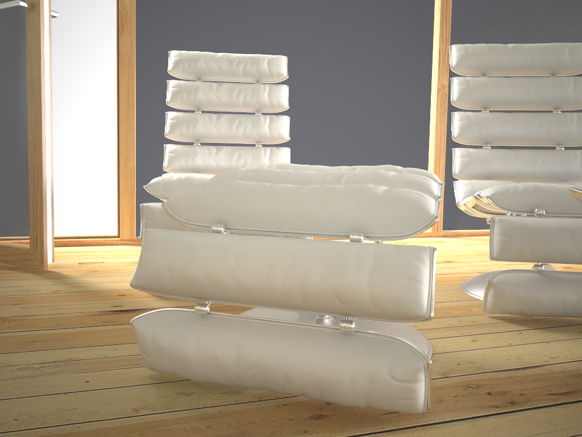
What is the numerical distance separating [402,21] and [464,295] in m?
1.94

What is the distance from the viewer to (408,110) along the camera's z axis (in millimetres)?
3121

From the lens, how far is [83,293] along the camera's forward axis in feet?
5.45

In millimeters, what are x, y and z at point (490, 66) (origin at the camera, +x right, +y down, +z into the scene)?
(834, -573, 2108)

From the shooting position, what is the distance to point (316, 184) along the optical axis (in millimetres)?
1130

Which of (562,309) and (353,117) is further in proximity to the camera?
(353,117)

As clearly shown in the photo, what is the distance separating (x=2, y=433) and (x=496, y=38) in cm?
338

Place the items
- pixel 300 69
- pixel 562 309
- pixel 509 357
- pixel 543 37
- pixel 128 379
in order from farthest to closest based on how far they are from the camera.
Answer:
pixel 543 37 > pixel 300 69 > pixel 562 309 > pixel 509 357 > pixel 128 379

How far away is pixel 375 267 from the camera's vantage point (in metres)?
0.82

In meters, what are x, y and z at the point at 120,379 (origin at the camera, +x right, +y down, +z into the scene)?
(-0.34, 0.35, 1.00)

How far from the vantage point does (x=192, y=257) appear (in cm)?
91

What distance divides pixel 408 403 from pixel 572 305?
0.81 m

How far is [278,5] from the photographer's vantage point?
2.83 m

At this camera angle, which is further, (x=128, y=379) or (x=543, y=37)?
(x=543, y=37)

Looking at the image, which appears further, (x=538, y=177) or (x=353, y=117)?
(x=353, y=117)

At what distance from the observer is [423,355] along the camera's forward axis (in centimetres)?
82

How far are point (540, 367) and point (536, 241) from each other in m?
0.38

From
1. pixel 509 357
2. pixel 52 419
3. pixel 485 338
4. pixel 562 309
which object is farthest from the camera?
pixel 562 309

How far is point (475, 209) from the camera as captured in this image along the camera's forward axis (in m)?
1.73

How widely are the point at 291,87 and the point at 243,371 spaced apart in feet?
7.27

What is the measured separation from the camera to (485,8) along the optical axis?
3.23m

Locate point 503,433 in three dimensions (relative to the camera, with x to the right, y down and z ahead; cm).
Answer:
(35, 38, 83)

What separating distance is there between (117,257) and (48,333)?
3.47 ft
